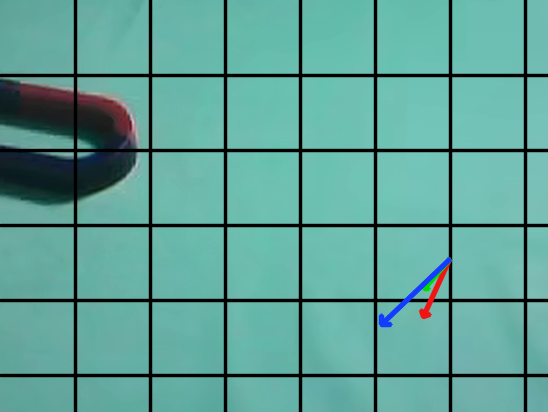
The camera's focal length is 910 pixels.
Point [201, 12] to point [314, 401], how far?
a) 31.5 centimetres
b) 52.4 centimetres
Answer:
a
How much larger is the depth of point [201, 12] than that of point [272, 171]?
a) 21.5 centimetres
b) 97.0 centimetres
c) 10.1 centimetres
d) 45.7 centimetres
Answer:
c
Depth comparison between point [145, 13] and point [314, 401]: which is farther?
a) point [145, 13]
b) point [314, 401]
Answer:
a
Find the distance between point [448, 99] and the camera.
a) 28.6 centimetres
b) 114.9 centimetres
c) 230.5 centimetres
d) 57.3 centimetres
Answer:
d
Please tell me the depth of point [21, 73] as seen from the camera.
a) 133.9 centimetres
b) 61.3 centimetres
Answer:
b
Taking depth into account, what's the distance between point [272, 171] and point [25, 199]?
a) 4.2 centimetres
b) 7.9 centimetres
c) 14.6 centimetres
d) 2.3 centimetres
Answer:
c
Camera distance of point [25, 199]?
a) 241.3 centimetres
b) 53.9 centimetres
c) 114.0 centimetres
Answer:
b
